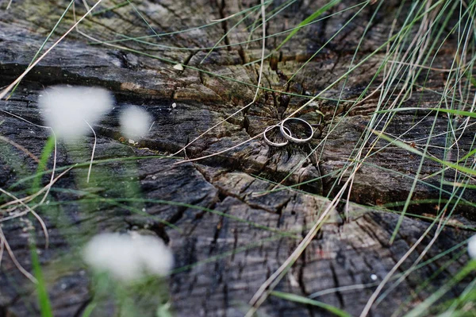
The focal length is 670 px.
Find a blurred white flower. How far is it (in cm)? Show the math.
Position in the image: (128, 256)
Edges: (84, 251), (173, 260)
Size in the image = sqrt((173 - 84)**2 + (260 - 251)**2) = 89 px
Real size ~ 4.5 cm
Distance from the camera = focal length * real size / size in the image = 670 * 4.5 / 89 = 33.9 cm
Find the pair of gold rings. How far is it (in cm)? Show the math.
Position in the image: (289, 133)
Edges: (262, 137), (313, 129)
Size in the image = sqrt((313 - 262)**2 + (137 - 129)**2) = 52 px
Real size ~ 3.1 cm
Distance from the camera = focal length * real size / size in the image = 670 * 3.1 / 52 = 39.9 cm
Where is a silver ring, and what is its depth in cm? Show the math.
Position in the image: (289, 133)
Edges: (279, 127), (312, 135)
Size in the image = sqrt((312 - 279)**2 + (135 - 127)**2) = 34 px
Real size ~ 2.1 cm
Distance from the camera = focal length * real size / size in the image = 670 * 2.1 / 34 = 41.4 cm
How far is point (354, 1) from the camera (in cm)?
52.7
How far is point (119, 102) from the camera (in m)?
0.429
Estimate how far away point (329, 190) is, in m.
0.385
